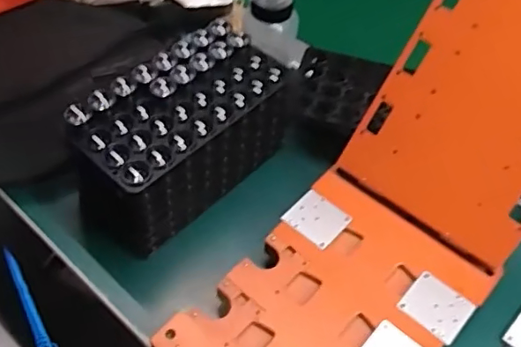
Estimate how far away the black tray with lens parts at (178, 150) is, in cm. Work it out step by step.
Opposite edges: (84, 219), (283, 66)
Actual span: about 23.1 cm
Span in pixels = sqrt((283 - 84)^2 + (219 - 66)^2) = 251 px
Focal length: about 560 px
Depth = focal length * actual span / span in pixels = 560 * 23.1 / 251 = 51.5 cm
